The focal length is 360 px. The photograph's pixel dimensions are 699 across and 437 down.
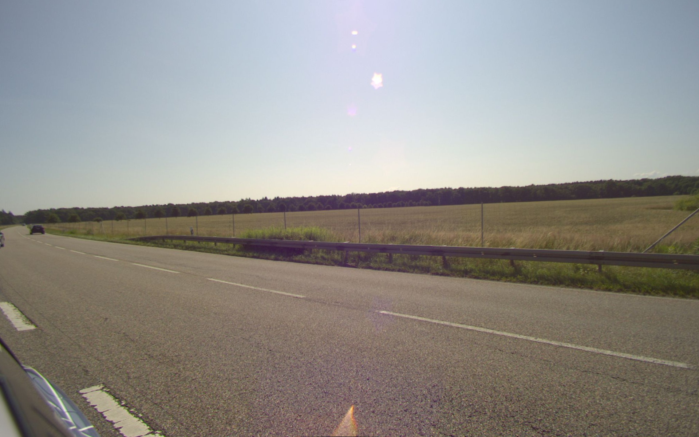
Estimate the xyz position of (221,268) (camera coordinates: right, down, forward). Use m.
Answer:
(-4.33, 1.76, 12.83)

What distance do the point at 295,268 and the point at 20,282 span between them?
7673 mm

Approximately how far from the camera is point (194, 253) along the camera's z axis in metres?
19.6

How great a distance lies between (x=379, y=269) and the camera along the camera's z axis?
1164cm

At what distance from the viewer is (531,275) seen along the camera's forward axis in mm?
9154

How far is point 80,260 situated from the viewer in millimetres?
16548

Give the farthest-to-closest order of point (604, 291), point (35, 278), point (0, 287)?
1. point (35, 278)
2. point (0, 287)
3. point (604, 291)

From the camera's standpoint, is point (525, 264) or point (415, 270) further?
point (415, 270)

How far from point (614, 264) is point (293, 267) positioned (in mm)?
9370

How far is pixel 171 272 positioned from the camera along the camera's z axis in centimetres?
1175

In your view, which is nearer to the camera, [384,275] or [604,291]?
[604,291]

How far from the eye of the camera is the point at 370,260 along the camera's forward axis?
42.8 feet

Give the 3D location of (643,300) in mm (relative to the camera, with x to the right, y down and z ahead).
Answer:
(5693, 1536, 6903)

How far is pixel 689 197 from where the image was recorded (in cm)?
5160

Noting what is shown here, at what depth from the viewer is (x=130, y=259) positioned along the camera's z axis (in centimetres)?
1641

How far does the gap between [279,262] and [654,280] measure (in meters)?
11.7

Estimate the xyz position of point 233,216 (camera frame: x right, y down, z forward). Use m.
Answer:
(-6.70, -0.06, 21.96)

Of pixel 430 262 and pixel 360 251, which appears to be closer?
pixel 430 262

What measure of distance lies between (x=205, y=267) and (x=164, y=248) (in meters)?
11.6

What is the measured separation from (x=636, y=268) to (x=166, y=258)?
1751 centimetres

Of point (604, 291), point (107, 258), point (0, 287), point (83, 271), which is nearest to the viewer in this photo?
point (604, 291)

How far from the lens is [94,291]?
28.2ft

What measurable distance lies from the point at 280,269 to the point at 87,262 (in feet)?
31.3
